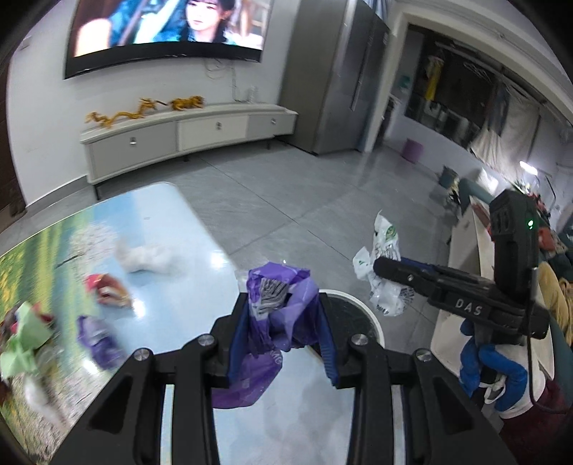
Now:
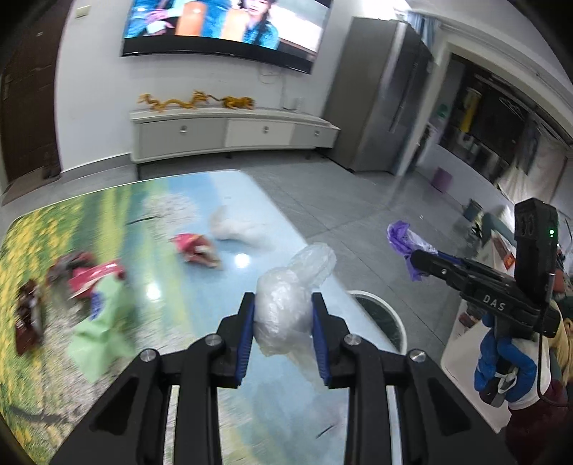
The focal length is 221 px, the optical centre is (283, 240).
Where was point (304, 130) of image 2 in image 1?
[260, 120]
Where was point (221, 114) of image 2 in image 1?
[170, 119]
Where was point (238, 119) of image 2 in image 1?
[188, 120]
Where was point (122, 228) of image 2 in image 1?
[53, 272]
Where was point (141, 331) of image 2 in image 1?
[71, 379]
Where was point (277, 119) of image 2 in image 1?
[229, 113]
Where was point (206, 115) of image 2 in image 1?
[155, 122]
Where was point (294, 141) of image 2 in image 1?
[250, 133]
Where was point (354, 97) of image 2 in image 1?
[309, 79]
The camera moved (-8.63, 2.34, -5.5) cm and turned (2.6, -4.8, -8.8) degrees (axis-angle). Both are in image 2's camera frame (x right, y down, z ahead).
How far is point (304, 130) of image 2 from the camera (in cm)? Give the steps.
Same point in image 1: (260, 120)
Lens distortion: too large to triangulate
Estimated depth ≈ 171.9 cm
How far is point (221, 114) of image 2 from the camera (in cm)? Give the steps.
Same point in image 1: (170, 119)
Lens distortion: too large to triangulate
Estimated depth ≈ 121.9 cm
